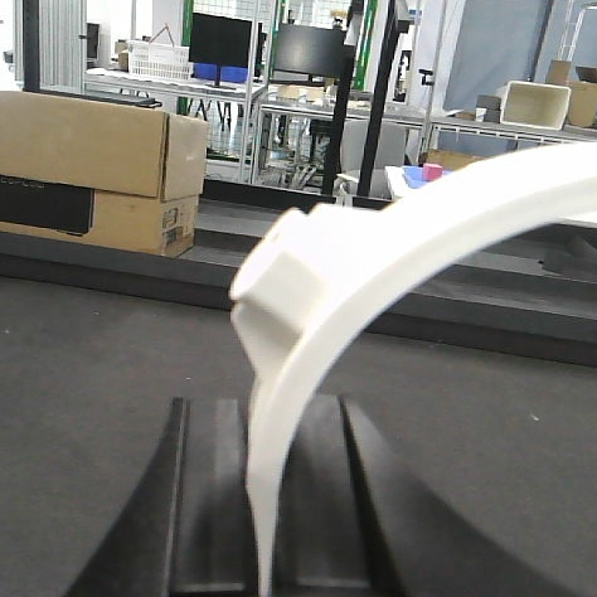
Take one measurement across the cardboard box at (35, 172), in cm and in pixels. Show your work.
Real size ≈ 21.7 cm
Opposite edges: (27, 234), (47, 95)
Apparent size = √((47 - 27)² + (234 - 95)²) = 140 px
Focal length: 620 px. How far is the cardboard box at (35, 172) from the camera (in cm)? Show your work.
Distance = focal length × real size / apparent size = 620 × 21.7 / 140 = 96.1 cm
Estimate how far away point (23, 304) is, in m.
0.924
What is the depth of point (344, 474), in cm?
8.9
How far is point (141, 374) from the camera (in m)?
0.776
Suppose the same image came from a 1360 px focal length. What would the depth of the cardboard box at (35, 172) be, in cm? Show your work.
Distance = focal length × real size / apparent size = 1360 × 21.7 / 140 = 210.8 cm
